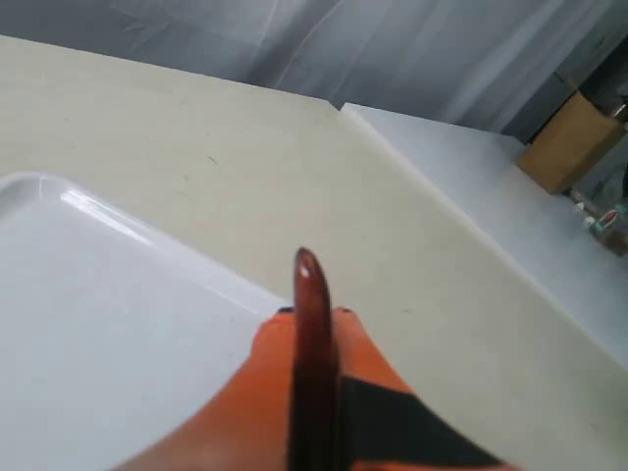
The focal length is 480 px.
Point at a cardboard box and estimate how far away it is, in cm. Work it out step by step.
Location: (576, 137)
Endpoints: (547, 124), (593, 165)
Size in the image = √((593 - 547)² + (165 - 124)²) = 62 px
Physical size ≈ 16.9 cm
Depth = focal length · physical size / size in the image = 480 · 16.9 / 62 = 130.8 cm
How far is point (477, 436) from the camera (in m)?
0.378
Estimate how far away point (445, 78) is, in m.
1.318
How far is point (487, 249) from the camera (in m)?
0.738
